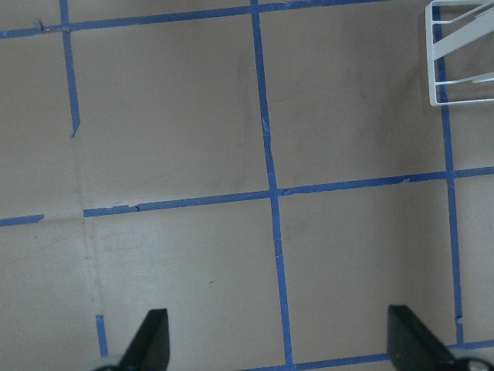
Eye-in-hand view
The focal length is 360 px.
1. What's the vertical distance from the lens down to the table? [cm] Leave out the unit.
47.3
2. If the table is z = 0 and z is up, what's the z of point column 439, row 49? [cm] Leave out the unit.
2.5
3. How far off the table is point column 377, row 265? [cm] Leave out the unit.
0.0
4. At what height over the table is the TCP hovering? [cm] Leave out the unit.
31.7
